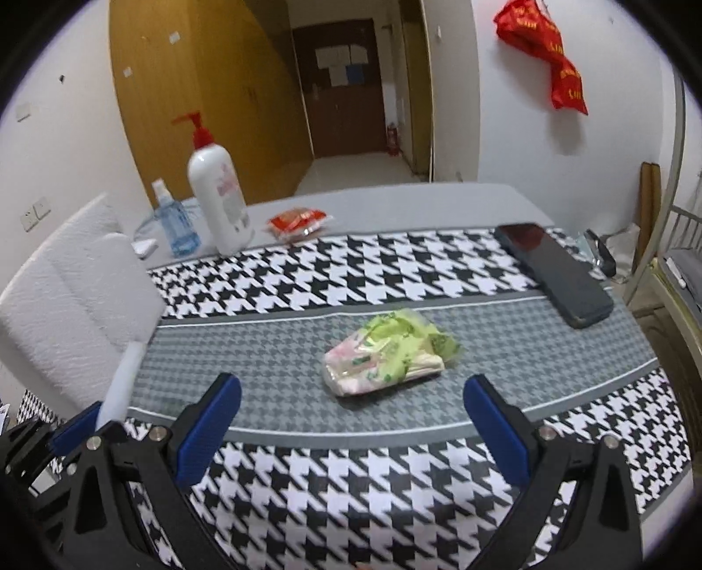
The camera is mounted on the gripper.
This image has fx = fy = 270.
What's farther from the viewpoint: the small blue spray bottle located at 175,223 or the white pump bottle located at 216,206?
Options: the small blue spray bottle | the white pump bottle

the small blue spray bottle

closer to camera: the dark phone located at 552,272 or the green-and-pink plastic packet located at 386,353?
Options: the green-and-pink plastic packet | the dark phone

the green-and-pink plastic packet

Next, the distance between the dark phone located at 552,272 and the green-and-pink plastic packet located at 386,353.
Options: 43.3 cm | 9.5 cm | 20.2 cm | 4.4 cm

20.2 cm

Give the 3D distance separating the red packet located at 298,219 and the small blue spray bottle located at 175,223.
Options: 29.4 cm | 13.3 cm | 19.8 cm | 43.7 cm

19.8 cm

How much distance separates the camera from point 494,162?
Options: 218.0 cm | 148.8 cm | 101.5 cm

101.5 cm

